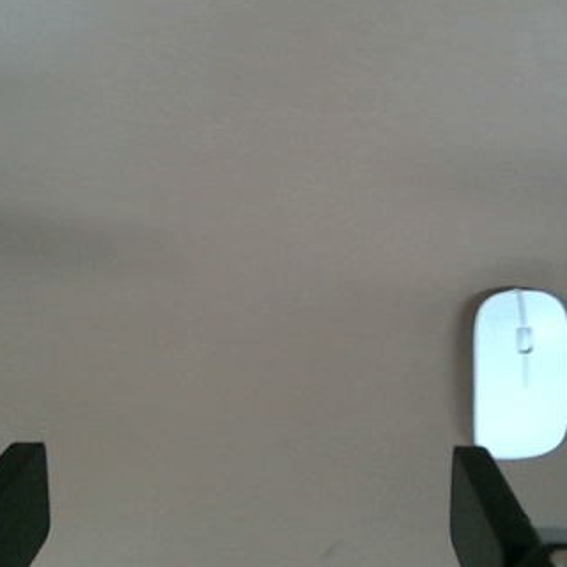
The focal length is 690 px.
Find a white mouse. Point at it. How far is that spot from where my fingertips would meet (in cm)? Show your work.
Where the fingertips would meet: pixel (249, 483), depth ≈ 16.4 cm
White mouse: pixel (521, 332), depth ≈ 41.0 cm
Ahead = object depth - fingertip depth = 41.0 - 16.4 = 24.6 cm
Right of the fingertips ≈ 14.8 cm
Down from the fingertips ≈ 0.3 cm
Distance = sqrt(ahead^2 + right^2 + down^2) = sqrt(24.6^2 + 14.8^2 + 0.3^2) = 28.7 cm
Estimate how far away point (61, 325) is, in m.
0.429
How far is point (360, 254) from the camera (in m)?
0.419
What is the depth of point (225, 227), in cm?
41.5
